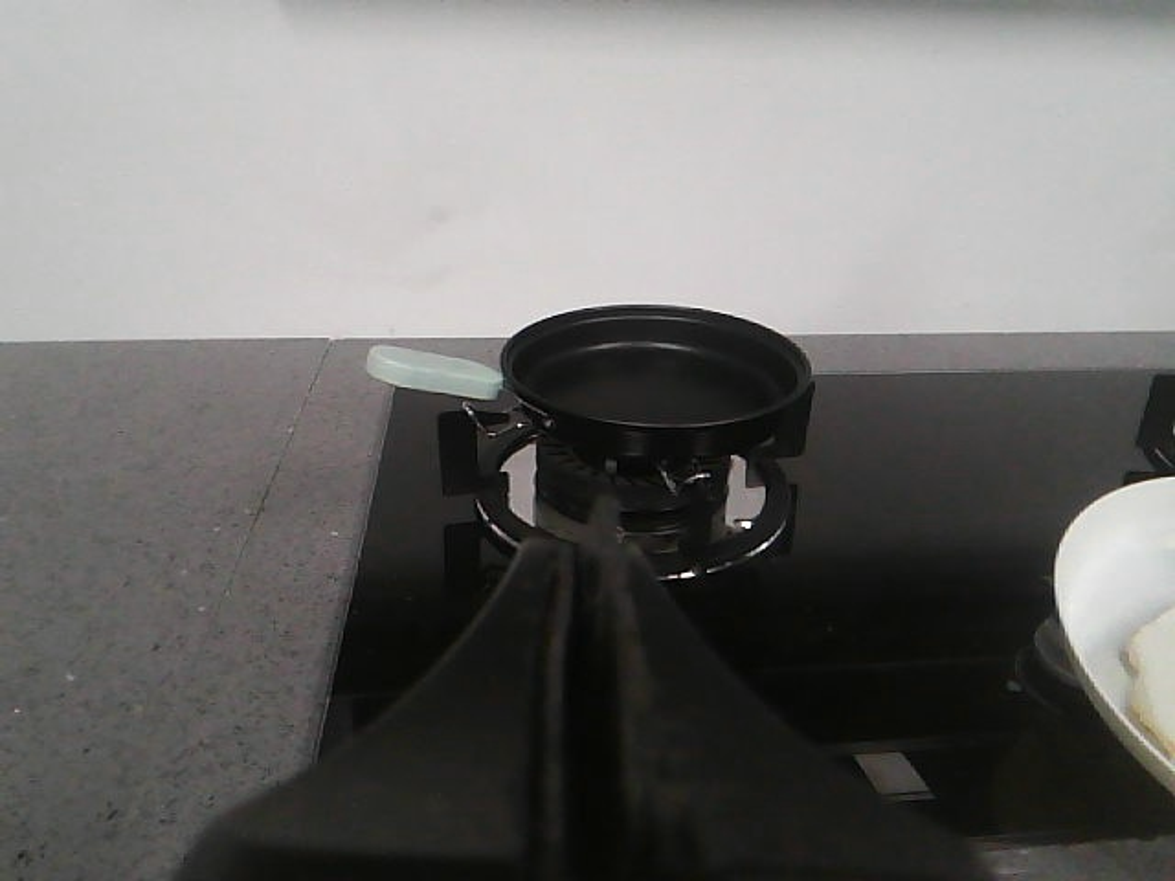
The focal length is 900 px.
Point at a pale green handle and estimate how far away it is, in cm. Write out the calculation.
Location: (406, 368)
Edge pixels: (366, 361), (502, 384)
Span in the image = √((502 − 366)² + (384 − 361)²) = 138 px
True span ≈ 6.3 cm
Distance = focal length × true span ÷ span in the image = 900 × 6.3 ÷ 138 = 41.1 cm
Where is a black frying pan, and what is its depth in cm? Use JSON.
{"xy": [658, 384], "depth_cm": 53.1}
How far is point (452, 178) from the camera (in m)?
0.701
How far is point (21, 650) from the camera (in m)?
0.393
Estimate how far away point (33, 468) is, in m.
0.538
